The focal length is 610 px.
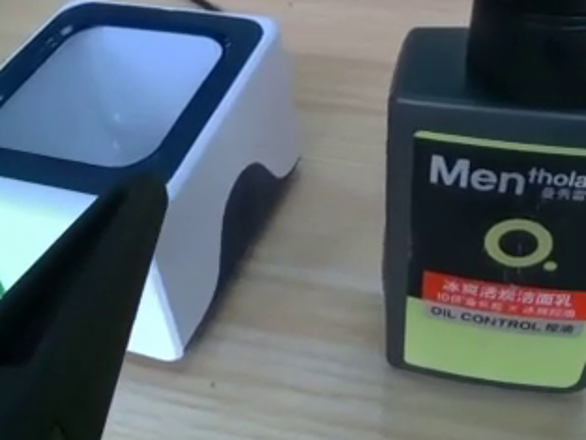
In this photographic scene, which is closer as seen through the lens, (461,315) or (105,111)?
(461,315)

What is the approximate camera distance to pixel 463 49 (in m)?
0.13

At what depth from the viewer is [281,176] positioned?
24.3 centimetres

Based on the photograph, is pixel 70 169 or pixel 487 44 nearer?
pixel 487 44

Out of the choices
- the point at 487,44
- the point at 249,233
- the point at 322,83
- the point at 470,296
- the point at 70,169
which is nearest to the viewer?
the point at 487,44

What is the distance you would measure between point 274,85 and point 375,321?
90 millimetres

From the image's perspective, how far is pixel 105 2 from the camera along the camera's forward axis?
240 mm

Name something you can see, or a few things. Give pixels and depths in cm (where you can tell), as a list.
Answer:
- dark pump bottle [534, 227]: 13.2 cm
- white barcode scanner [103, 152]

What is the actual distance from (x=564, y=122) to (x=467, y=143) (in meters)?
0.02

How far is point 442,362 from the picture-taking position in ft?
0.57

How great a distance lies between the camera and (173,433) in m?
0.18

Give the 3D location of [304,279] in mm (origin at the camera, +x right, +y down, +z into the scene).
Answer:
(5, 21, 221)

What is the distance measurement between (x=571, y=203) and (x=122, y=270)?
0.09 metres

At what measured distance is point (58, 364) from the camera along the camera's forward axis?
82 millimetres

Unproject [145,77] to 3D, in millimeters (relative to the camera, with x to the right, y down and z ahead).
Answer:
(-55, -53, 237)

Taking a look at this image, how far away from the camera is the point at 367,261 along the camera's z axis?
22.3 centimetres

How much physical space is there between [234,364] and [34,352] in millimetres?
116

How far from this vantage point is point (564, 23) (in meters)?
0.10
